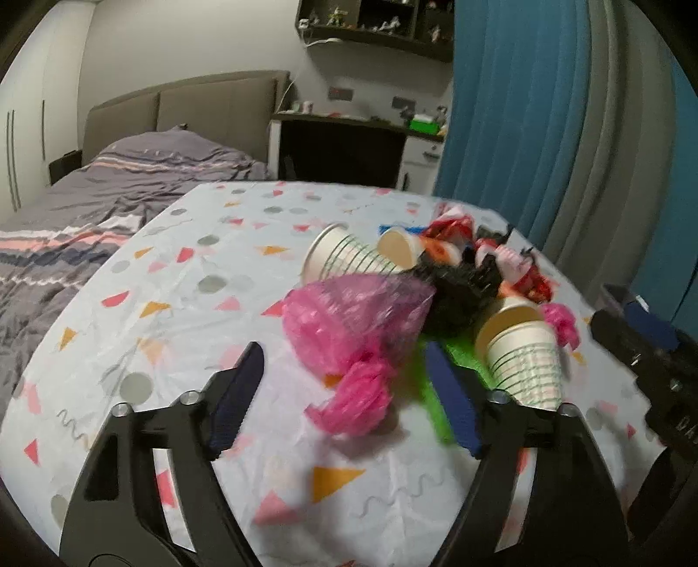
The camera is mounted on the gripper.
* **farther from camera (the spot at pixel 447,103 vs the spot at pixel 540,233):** The spot at pixel 447,103
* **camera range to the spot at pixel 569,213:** 50cm
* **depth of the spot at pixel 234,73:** 134cm
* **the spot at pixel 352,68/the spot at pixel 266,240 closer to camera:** The spot at pixel 266,240
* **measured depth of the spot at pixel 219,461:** 13cm
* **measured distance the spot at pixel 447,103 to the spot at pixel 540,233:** 158cm
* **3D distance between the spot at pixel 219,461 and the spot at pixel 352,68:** 209cm
